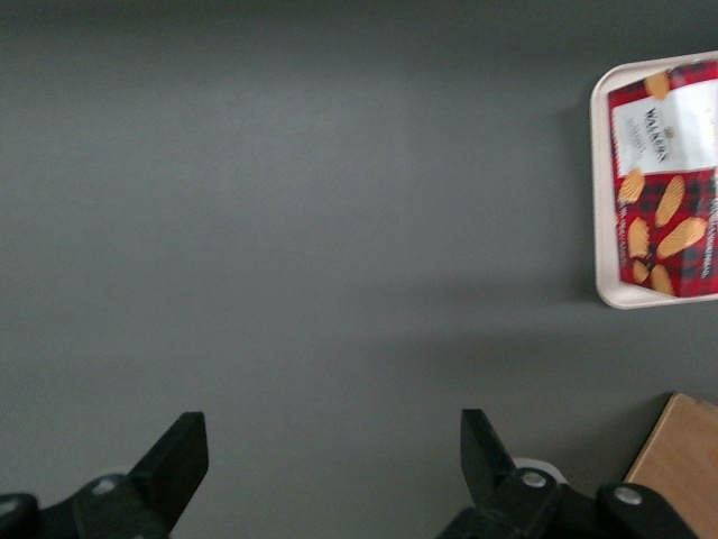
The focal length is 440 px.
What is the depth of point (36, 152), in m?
0.50
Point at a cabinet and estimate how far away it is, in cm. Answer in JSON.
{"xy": [681, 465], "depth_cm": 47.5}
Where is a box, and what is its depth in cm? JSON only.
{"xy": [665, 180], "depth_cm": 41.3}
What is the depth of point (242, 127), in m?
0.49
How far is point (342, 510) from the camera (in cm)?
57.0
